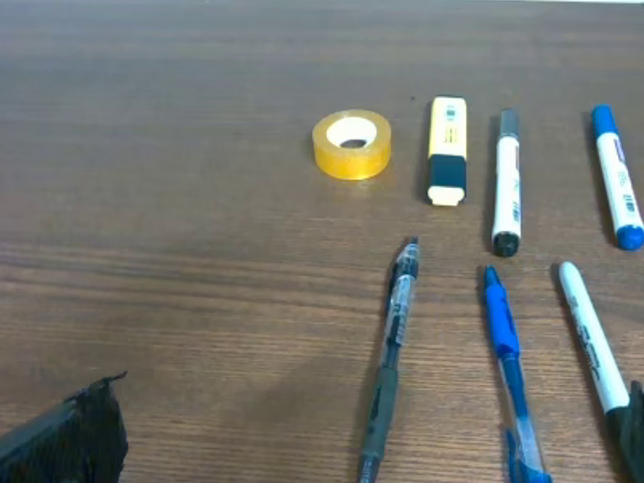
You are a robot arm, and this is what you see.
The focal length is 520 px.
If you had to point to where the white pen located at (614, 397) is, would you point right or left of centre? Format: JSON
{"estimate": "right"}
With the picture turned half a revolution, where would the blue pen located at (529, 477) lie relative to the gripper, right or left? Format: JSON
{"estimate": "left"}
